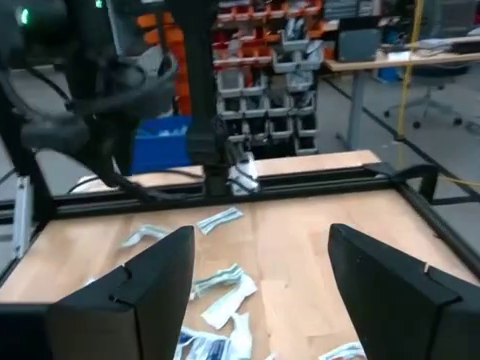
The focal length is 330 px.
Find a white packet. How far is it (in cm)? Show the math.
Pixel: (224, 308)
Opposite edges: (209, 324), (252, 280)
Apparent size = √((252 − 209)² + (324 − 280)²) = 62 px
True size ≈ 9.1 cm
Depth = focal length × true size / apparent size = 330 × 9.1 / 62 = 48.4 cm
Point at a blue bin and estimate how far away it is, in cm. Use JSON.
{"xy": [160, 154], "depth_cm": 228.7}
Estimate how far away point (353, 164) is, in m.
0.751
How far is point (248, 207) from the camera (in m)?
0.652
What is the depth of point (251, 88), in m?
2.150
